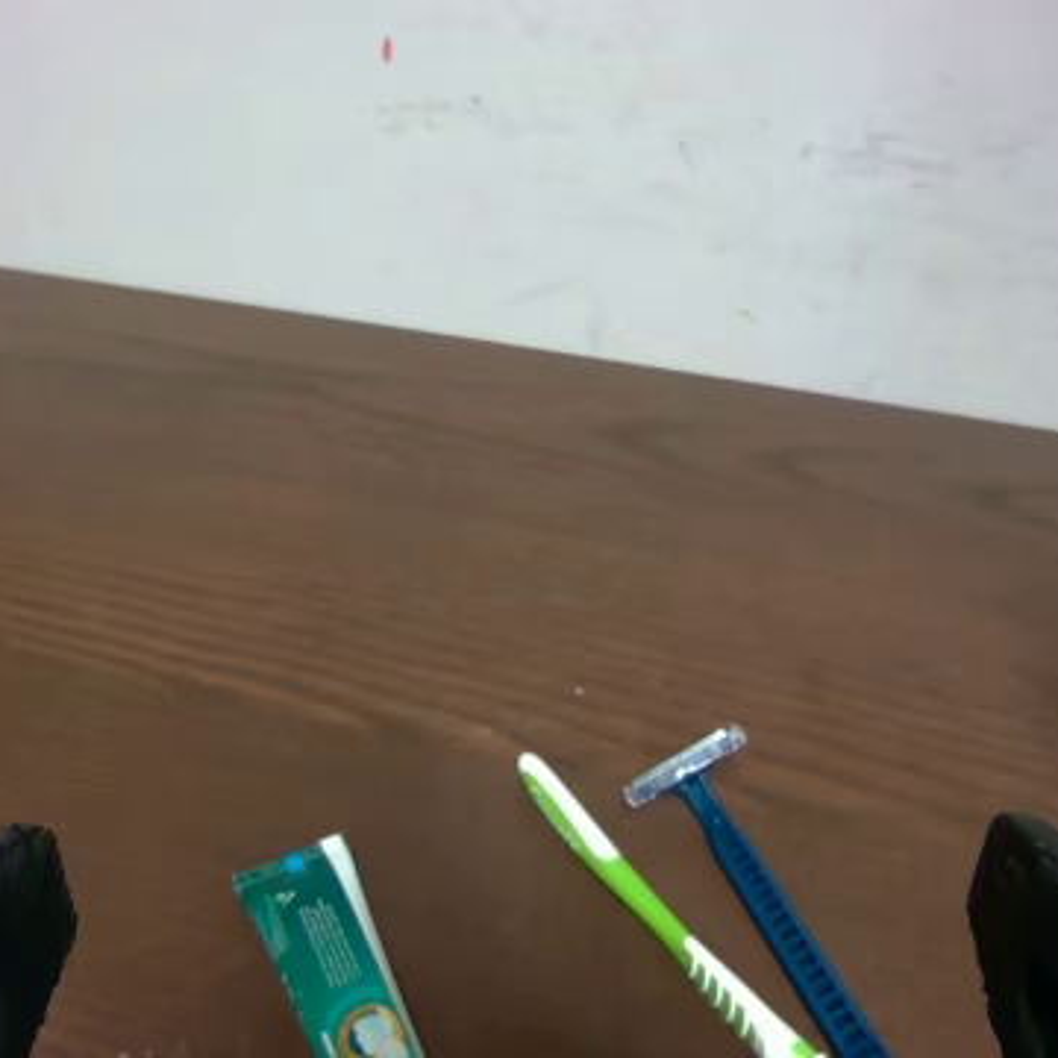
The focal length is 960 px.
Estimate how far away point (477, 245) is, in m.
0.590
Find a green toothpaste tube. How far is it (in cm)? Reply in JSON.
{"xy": [304, 897], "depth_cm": 26.4}
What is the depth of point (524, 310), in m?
0.607
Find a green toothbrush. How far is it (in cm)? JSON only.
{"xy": [742, 1009], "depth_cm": 24.6}
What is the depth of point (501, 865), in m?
0.290
